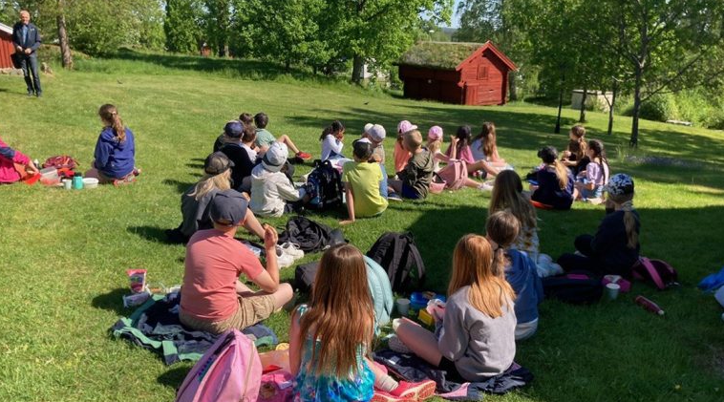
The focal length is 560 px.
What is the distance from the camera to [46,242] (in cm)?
703

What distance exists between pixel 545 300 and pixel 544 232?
2748 millimetres

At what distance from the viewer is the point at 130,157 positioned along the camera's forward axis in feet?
31.9

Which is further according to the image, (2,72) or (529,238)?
(2,72)

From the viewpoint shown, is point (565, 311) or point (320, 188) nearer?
point (565, 311)

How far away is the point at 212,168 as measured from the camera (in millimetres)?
6779

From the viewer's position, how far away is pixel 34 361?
4.48 m

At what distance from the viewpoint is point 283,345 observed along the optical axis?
4.81 metres

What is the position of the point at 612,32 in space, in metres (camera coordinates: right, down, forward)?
(9.66, -6.47, 21.74)

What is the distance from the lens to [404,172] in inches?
394

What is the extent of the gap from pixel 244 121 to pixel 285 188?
3058 mm

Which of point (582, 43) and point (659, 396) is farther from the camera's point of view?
point (582, 43)

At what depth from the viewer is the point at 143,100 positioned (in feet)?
63.4

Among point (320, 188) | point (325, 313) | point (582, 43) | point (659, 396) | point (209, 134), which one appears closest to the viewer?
point (325, 313)

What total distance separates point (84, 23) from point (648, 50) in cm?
3280

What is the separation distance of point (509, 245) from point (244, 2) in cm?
3636

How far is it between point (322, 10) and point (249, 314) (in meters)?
35.3

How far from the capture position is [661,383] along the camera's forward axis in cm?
462

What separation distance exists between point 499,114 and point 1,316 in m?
27.7

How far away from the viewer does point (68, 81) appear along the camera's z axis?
21641 mm

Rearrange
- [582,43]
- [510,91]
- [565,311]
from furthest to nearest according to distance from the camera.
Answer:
[510,91] > [582,43] > [565,311]

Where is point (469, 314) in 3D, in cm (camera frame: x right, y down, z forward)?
(81, 85, 423)

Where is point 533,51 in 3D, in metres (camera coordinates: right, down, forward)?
(7.66, -6.70, 25.22)
